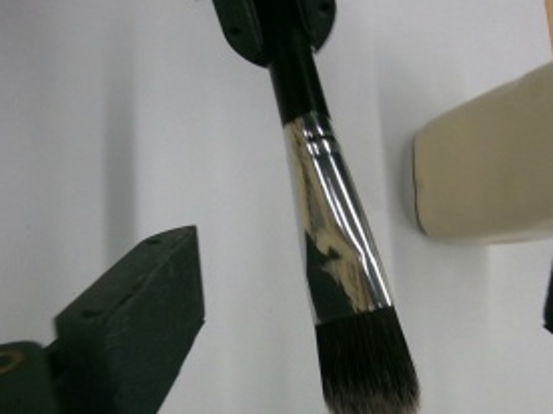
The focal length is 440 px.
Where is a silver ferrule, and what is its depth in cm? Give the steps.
Position in the image: (347, 281)
Endpoints: (304, 116), (353, 312)
Span in pixels = √((353 − 304)² + (312 − 116)²) = 202 px
Actual span ≈ 4.6 cm
Distance from the camera = focal length × actual span ÷ span in pixels = 440 × 4.6 ÷ 202 = 10.0 cm
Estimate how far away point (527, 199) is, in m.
0.210
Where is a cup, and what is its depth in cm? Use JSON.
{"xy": [531, 159], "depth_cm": 20.8}
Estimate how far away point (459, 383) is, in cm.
27.9
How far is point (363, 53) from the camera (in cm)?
28.1
